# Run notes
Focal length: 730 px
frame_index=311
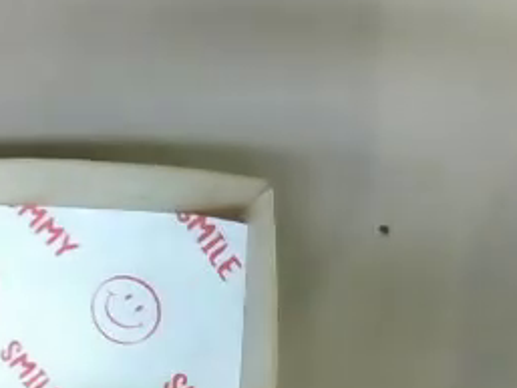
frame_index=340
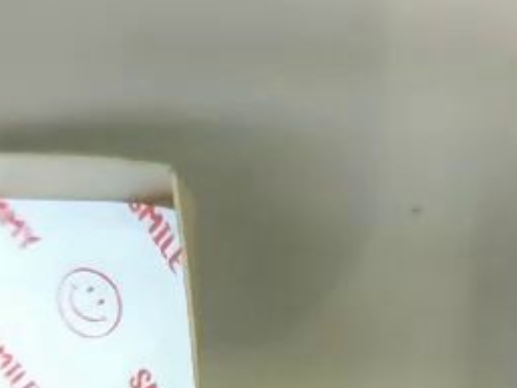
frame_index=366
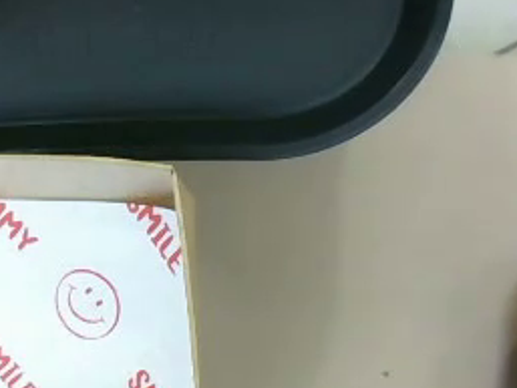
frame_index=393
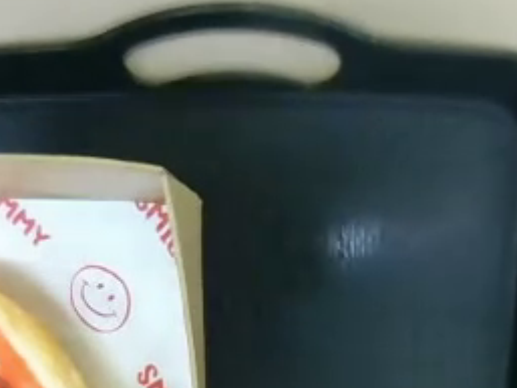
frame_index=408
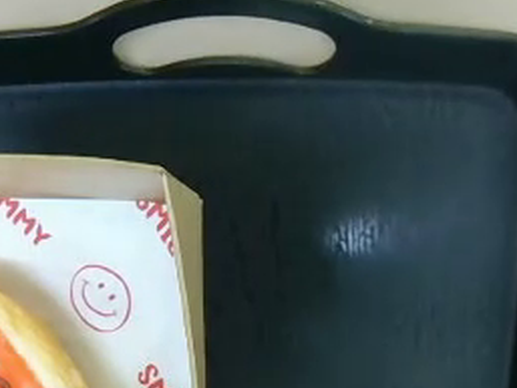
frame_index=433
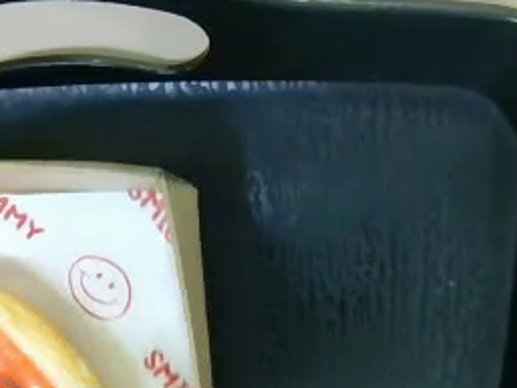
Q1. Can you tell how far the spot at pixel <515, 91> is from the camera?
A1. 7.0 inches

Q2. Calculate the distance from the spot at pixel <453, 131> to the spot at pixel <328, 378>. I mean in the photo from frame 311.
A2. 2.6 inches

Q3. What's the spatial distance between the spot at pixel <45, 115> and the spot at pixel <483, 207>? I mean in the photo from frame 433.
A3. 4.7 inches

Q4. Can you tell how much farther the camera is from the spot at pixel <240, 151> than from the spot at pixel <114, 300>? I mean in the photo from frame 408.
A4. 4.9 inches

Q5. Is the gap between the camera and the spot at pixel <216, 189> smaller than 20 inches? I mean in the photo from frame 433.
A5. Yes

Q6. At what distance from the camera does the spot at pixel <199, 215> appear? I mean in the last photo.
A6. 7.6 inches

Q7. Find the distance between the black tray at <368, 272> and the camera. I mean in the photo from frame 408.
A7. 11.6 inches

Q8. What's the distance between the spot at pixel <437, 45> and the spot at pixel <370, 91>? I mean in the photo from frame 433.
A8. 0.9 inches

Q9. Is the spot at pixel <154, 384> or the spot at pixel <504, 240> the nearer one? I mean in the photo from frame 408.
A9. The spot at pixel <154, 384>

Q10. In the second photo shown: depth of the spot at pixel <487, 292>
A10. 10.3 inches

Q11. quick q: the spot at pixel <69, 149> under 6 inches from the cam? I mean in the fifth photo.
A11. No

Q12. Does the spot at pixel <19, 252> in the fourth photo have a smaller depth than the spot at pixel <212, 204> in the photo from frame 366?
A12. Yes

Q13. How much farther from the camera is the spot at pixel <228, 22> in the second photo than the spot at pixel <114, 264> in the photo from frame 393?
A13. 3.9 inches

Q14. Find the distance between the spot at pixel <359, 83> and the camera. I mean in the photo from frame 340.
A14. 10.3 inches

